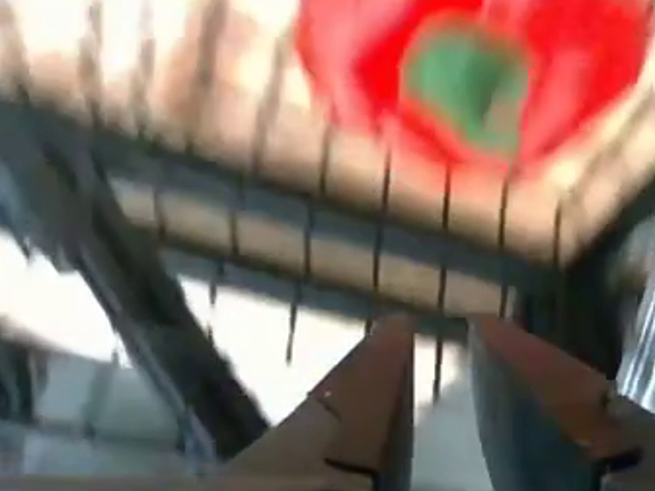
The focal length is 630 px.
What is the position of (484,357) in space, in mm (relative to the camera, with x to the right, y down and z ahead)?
(23, 16, 91)

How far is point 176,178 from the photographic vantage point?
10.50 inches

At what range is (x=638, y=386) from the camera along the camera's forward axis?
20.4 cm

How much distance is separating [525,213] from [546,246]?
0.074 ft

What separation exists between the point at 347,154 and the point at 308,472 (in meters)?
0.207

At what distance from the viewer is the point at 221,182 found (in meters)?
0.267

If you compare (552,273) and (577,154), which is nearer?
(577,154)

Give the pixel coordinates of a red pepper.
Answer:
(470, 18)

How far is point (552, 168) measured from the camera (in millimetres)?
246

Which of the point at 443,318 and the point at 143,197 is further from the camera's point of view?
the point at 443,318

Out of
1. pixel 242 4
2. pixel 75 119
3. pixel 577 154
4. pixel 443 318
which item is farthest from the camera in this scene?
pixel 443 318

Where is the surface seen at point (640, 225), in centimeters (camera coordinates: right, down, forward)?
(12.0, -0.8, 23.2)

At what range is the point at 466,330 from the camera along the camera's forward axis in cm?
31.2

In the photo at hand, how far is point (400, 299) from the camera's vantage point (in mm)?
309

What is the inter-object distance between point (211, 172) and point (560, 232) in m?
0.153

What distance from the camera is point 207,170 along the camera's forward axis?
0.265 metres

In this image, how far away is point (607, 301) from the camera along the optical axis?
0.236 m

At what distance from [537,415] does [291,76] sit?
18.2cm
